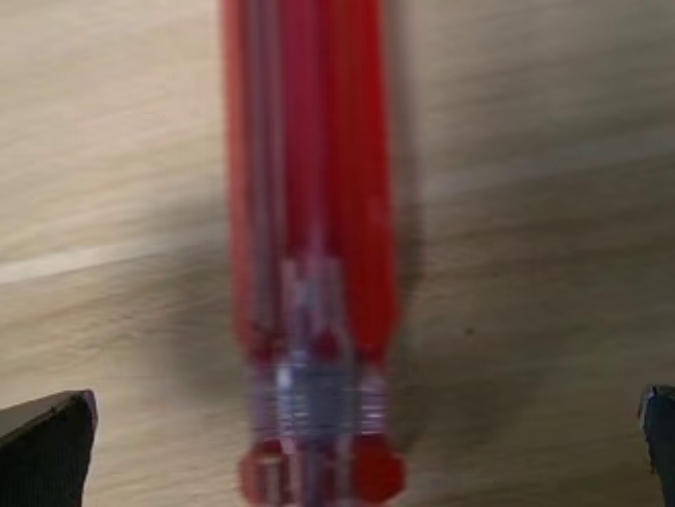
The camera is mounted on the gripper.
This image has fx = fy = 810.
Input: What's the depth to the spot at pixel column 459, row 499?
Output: 117 mm
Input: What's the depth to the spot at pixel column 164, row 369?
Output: 128 mm
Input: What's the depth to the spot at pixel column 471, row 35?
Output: 133 mm
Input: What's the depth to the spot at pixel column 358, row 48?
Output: 119 mm
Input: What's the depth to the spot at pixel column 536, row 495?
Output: 115 mm
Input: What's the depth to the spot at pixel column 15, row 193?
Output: 141 mm
